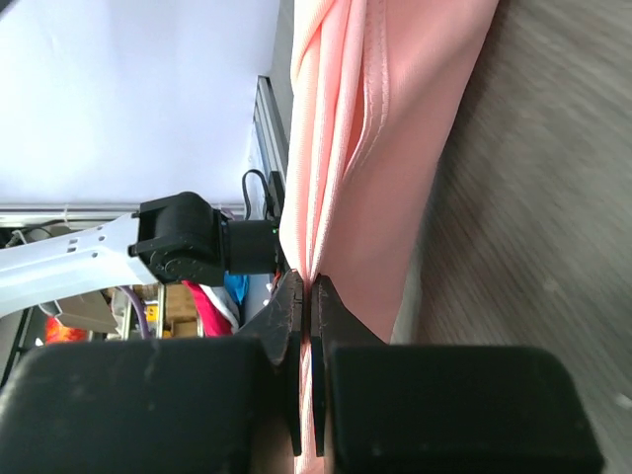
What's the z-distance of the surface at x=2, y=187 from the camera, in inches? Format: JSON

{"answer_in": 25.6}

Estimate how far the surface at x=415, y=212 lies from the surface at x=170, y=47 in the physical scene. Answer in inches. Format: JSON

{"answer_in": 21.1}

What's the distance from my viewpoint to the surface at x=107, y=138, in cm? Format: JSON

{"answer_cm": 63.2}

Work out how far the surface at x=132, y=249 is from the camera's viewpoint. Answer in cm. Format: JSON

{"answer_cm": 36.7}

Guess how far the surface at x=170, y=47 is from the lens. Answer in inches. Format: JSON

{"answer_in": 21.7}

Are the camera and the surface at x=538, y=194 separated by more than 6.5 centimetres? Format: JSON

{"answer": true}

